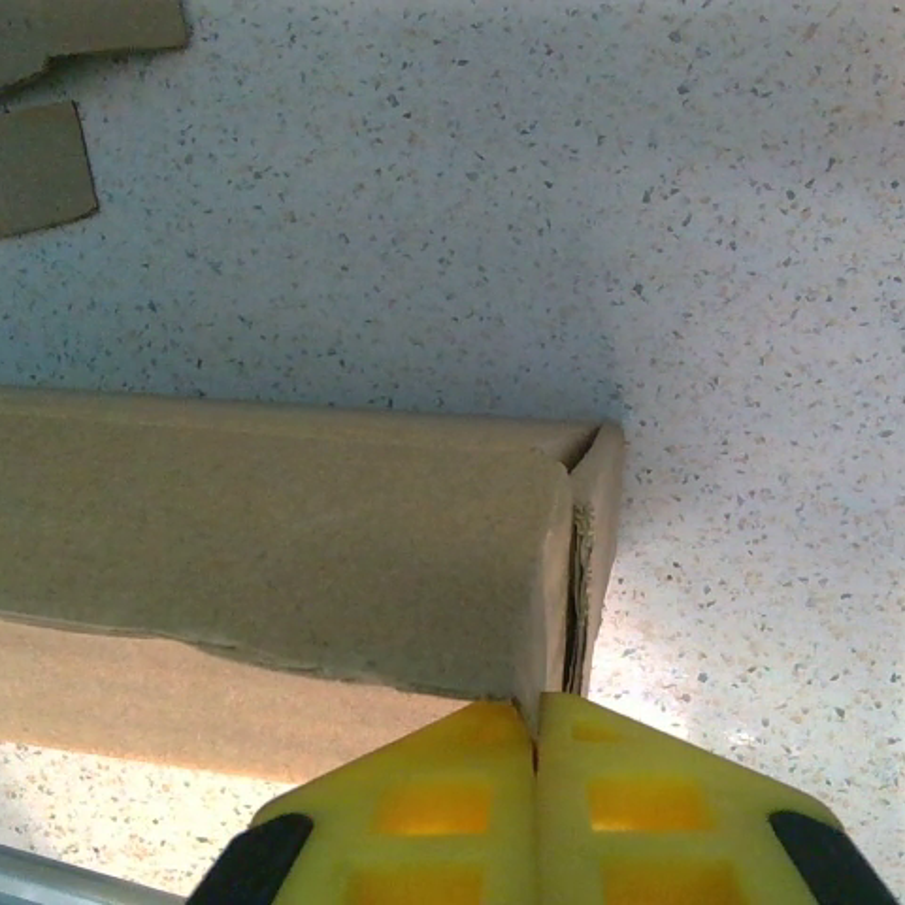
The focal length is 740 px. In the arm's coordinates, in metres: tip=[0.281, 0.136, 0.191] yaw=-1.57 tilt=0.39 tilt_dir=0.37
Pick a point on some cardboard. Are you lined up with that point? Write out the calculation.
Cardboard: at (6, 174)
Going straight down, the gripper lands at: (606, 515)
Error right in the image: about -0.236 m
Error up in the image: about 0.130 m
Image right, in the arm's axes = (cos(yaw), sin(yaw)) = (cos(-1.57), sin(-1.57)) = (0.001, -1.000)
Image up, in the arm's axes = (-sin(yaw), cos(yaw)) = (1.000, 0.001)
Move = error right * image right + error up * image up = -0.236 * (0.001, -1.000) + 0.130 * (1.000, 0.001) = (0.130, 0.236) m
Goal = tip + move = (0.281, 0.136) + (0.130, 0.236) = (0.411, 0.372) m
Length of the move = sqrt(0.130^2 + 0.236^2) = 0.269 m
Lined up (within 0.02 m)? 0.269 >= 0.02, so no
